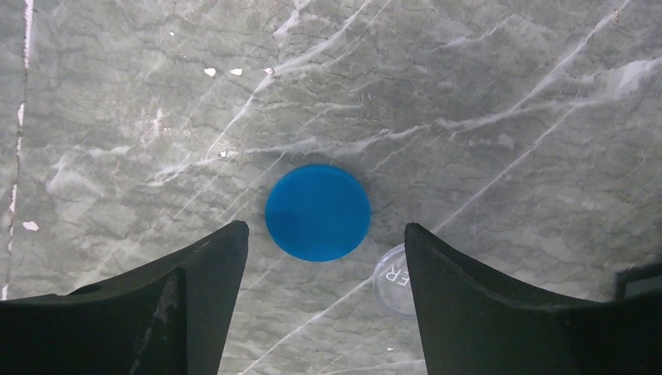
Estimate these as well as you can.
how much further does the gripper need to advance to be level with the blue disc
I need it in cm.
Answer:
1.4 centimetres
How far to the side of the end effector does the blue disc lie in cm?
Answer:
left by 0.3 centimetres
